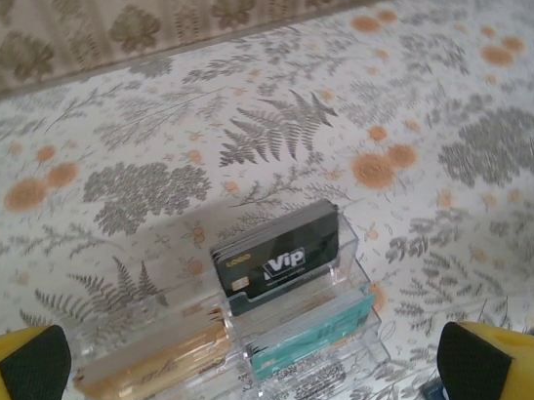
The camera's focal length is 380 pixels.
(1) How far do I shift left or right to line up with the black card at (275, 253)? Use a full sentence.
Solution: The side-to-side move that centers the gripper on the black card at (275, 253) is 1.8 centimeters to the right.
(2) Estimate the distance from the camera to the black card at (275, 253). Use a full sentence.
Solution: The picture puts the black card at (275, 253) at a depth of 24.3 centimeters.
